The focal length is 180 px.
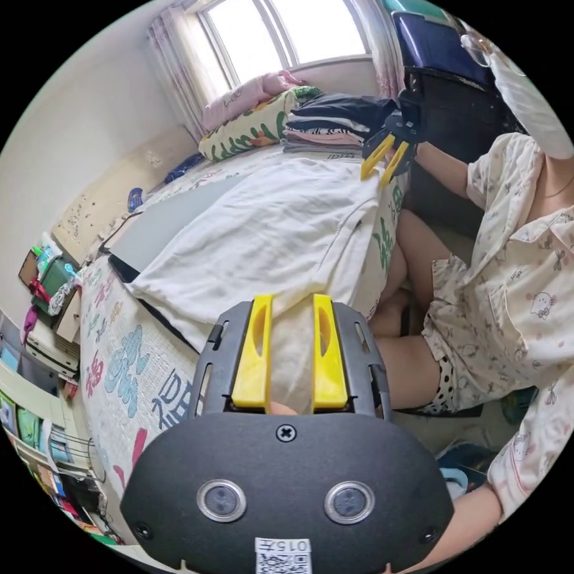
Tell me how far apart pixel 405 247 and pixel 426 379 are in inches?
23.14

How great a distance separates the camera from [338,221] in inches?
14.24

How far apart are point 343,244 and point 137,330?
1.829 ft

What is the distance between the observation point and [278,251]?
361mm

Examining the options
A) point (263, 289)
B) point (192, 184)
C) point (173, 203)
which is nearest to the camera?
point (263, 289)

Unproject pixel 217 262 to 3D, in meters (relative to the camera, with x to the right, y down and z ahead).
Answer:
(-0.159, -0.057, 0.397)

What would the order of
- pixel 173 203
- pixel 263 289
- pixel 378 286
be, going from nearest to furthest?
pixel 263 289
pixel 378 286
pixel 173 203

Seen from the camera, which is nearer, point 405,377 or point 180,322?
point 180,322

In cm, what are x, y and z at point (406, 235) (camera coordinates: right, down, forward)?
(55.9, -24.5, 72.1)

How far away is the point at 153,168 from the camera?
2099 millimetres

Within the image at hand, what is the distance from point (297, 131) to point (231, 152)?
1.046 metres

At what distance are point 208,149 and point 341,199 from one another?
6.748 ft

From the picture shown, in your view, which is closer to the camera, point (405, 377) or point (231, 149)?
point (405, 377)

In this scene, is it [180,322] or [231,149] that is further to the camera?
[231,149]

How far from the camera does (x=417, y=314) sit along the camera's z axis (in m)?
0.764

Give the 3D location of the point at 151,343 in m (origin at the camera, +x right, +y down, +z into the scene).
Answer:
(-0.328, 0.132, 0.350)

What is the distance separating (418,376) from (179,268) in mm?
831

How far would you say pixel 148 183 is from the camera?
6.942ft

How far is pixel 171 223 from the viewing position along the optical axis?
708 millimetres

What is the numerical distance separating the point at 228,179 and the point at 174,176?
7.045 ft

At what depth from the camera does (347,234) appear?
33.4 cm

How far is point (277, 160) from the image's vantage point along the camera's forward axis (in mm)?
840

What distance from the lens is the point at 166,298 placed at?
378 millimetres
